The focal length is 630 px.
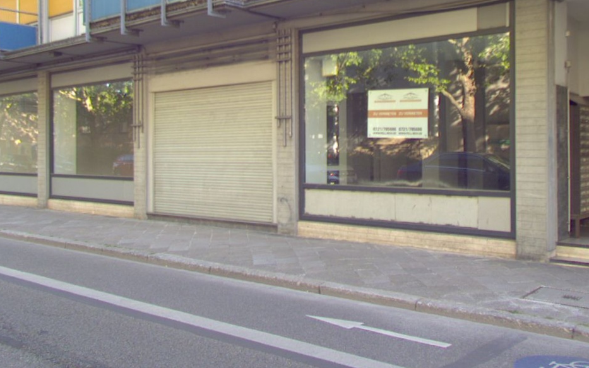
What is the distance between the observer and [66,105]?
15768mm

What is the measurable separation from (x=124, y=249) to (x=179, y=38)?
14.2 ft

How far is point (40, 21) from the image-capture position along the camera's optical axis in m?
15.3

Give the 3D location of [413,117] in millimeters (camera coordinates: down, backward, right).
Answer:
(-944, -9152, 1711)

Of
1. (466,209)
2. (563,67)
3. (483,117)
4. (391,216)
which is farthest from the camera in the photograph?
(483,117)

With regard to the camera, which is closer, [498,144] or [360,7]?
[360,7]

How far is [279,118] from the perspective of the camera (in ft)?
34.2

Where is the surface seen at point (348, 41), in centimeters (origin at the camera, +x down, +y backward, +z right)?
(-217, -974, 84)

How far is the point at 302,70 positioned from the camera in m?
10.4

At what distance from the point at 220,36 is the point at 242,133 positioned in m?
1.80

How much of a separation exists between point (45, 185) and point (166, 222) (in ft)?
15.4

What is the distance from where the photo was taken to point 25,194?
16.3 metres

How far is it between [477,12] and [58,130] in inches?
437

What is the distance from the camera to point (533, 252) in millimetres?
8072

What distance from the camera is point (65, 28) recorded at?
14855 mm

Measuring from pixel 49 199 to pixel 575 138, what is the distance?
12.2 m

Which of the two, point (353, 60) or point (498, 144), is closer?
point (353, 60)

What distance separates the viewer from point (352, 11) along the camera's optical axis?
9547 mm

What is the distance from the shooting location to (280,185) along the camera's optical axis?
34.8 feet

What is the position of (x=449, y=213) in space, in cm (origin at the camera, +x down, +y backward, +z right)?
(39, -888, 214)

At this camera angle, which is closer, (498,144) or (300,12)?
(300,12)

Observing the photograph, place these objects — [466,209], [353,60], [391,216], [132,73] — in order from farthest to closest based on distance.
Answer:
[132,73] > [353,60] > [391,216] > [466,209]

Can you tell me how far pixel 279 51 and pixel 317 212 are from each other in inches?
105
